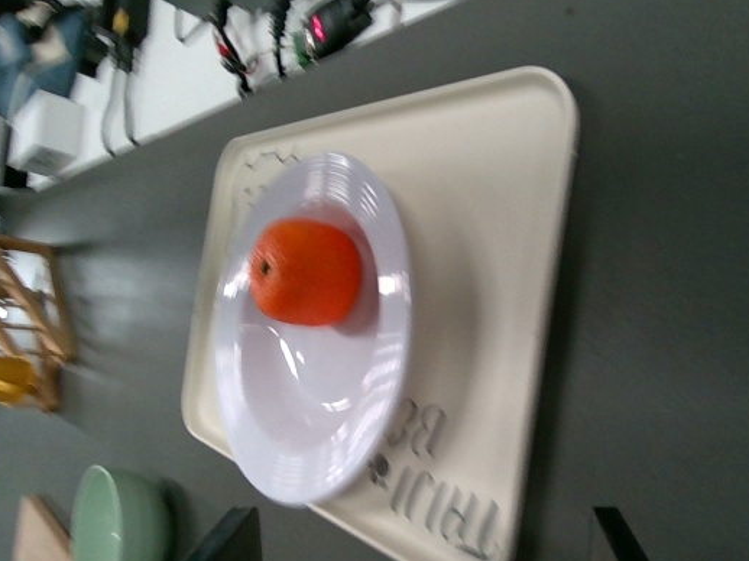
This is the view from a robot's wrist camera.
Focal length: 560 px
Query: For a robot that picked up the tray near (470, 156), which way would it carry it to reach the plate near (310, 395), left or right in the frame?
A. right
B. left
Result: B
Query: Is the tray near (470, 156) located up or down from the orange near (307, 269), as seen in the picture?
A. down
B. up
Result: B
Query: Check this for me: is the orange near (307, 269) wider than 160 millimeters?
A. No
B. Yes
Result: A
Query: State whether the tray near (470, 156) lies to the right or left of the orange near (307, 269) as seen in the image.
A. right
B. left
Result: A
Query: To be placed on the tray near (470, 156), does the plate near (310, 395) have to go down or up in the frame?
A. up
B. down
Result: A
